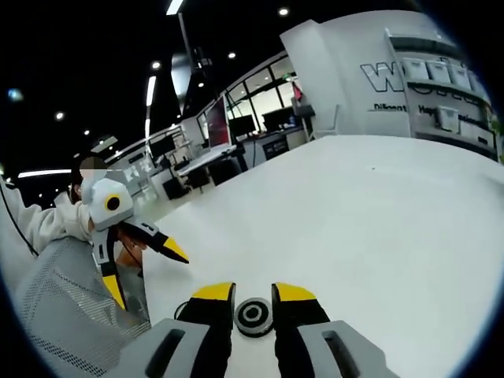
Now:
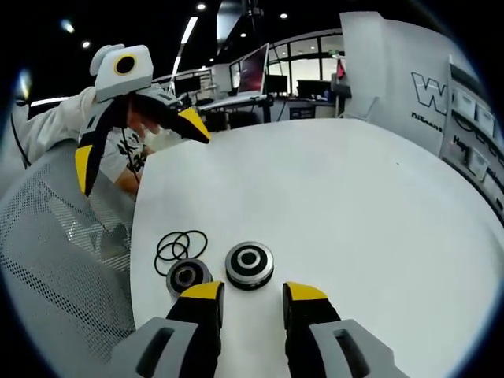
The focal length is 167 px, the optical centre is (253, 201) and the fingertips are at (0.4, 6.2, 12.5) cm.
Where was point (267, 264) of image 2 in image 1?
[268, 315]
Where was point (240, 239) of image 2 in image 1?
[244, 293]
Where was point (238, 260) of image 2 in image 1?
[243, 316]
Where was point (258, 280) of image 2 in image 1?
[262, 330]
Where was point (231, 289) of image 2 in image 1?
[240, 335]
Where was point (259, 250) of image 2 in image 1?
[260, 304]
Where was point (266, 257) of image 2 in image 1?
[267, 310]
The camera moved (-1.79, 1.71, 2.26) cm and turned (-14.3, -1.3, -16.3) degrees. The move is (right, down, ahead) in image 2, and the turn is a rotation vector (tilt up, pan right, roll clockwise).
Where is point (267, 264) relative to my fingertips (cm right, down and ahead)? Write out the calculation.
Same point in image 1: (268, 315)
Lens distortion: too large to triangulate
Estimated depth ≈ 13.1 cm
Right of the camera ≈ 1.1 cm
Down from the camera ≈ 5.2 cm
Offset = (right, down, depth) − fingertips = (1.1, 5.2, 13.1) − (0.4, 6.2, 12.5) = (0.7, -1.0, 0.6) cm
If I closed now, would that point be between the fingertips? maybe
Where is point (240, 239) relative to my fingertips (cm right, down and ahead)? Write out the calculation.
Same point in image 1: (244, 293)
Lens distortion: too large to triangulate
Estimated depth ≈ 17.8 cm
Right of the camera = (x − centre x) × depth / focal length = (240 − 253) × 17.8 / 167 = -1.4 cm
Down from the camera = (y − centre y) × depth / focal length = (239 − 201) × 17.8 / 167 = 4.1 cm
Offset = (right, down, depth) − fingertips = (-1.4, 4.1, 17.8) − (0.4, 6.2, 12.5) = (-1.8, -2.1, 5.3) cm
If I closed now, would that point be between the fingertips? no
